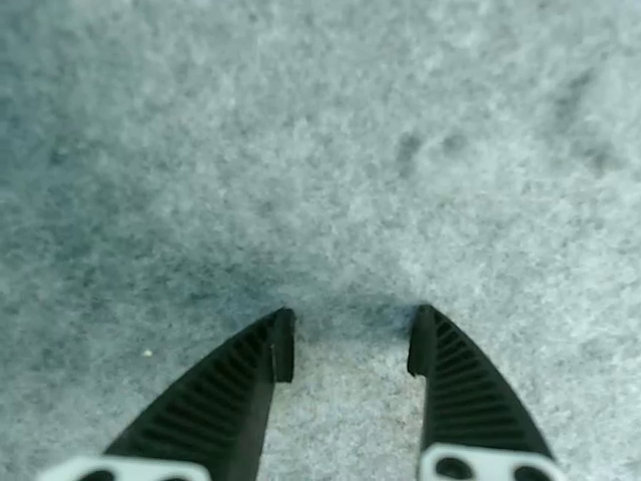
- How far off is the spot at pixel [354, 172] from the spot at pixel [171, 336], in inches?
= 2.5
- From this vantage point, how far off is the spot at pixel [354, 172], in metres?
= 0.106
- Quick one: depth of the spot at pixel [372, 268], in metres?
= 0.115
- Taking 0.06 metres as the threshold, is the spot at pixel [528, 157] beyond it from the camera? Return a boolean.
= True
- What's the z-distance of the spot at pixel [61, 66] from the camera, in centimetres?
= 9.5
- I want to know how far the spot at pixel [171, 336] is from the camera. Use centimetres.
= 11.9
